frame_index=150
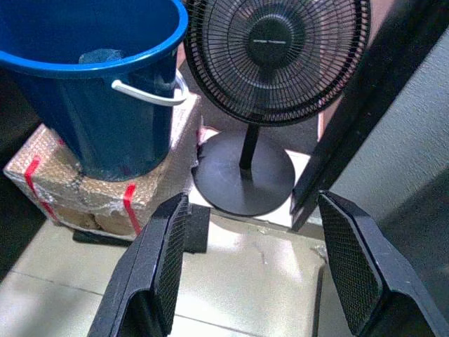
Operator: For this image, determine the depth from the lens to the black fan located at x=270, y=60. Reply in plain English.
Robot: 52.8 cm.
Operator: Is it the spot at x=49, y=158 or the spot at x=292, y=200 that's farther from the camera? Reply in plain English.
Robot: The spot at x=292, y=200, by depth.
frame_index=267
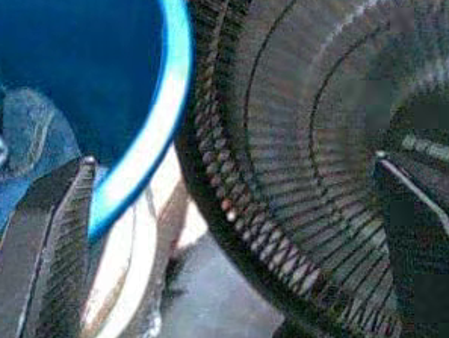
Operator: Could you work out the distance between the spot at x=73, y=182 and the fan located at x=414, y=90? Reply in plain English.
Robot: They're about 24.5 cm apart.
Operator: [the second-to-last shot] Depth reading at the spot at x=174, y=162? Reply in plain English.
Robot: 64.4 cm from the camera.
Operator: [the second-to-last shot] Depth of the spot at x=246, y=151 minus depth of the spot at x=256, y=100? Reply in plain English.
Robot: 24.9 cm.
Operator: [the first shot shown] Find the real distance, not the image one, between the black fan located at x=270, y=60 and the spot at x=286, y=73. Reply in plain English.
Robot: That's roughly 3.9 cm.
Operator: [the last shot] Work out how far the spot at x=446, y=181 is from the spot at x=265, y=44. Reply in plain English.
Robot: It comes to 24.8 cm.
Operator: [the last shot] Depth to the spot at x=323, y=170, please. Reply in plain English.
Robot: About 35.8 cm from the camera.
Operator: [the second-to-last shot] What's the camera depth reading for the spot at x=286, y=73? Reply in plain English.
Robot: The spot at x=286, y=73 sits about 53.9 cm away.
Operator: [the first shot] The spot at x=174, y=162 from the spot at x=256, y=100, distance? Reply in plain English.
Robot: ~23.0 cm
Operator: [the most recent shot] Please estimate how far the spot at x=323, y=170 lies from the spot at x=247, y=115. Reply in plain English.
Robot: It comes to 5.4 cm.
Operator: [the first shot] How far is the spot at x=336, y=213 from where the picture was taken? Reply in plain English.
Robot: I'd estimate 9.4 cm.
